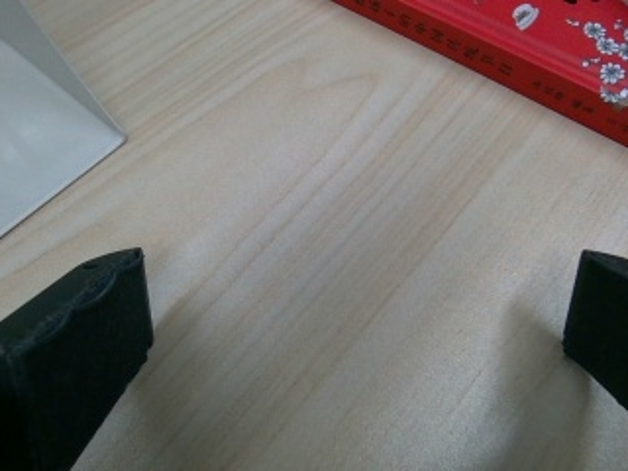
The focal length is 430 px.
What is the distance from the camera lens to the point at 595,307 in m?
0.076

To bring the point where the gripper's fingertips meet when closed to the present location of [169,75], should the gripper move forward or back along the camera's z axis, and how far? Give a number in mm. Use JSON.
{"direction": "forward", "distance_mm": 20}

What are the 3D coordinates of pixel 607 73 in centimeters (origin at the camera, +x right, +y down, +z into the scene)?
(8.3, -4.6, 11.8)

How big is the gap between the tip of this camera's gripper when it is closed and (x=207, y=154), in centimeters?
5.1

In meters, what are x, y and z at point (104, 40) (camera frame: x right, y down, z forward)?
(-0.070, -0.065, 0.142)

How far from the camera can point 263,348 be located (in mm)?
95

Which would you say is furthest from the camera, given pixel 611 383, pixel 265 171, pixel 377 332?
pixel 265 171

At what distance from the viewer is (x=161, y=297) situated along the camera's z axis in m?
0.101

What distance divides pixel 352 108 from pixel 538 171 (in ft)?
0.181

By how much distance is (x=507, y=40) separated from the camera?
0.126 metres

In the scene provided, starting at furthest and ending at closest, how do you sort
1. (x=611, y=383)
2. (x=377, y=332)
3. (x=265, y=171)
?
(x=265, y=171) → (x=377, y=332) → (x=611, y=383)

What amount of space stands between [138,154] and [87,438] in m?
0.079

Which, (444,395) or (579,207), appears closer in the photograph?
(444,395)

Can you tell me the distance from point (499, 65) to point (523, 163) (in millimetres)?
33

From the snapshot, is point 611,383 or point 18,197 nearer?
point 611,383

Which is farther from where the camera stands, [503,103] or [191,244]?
[503,103]

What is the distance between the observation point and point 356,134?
0.122 m

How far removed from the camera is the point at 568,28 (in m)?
0.127

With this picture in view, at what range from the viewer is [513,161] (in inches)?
4.60

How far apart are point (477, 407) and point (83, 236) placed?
3.98 inches

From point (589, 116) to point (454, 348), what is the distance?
0.263ft

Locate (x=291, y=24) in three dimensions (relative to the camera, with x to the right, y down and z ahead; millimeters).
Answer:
(-8, -72, 144)

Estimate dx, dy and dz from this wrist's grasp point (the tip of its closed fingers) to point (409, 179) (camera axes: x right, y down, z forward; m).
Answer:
(0.015, -0.023, 0.001)

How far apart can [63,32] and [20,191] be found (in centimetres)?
6.5

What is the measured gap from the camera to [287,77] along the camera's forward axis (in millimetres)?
133

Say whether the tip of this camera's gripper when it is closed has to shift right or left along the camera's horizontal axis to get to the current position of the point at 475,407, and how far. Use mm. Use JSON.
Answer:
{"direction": "right", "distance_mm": 23}

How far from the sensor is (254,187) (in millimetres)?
114
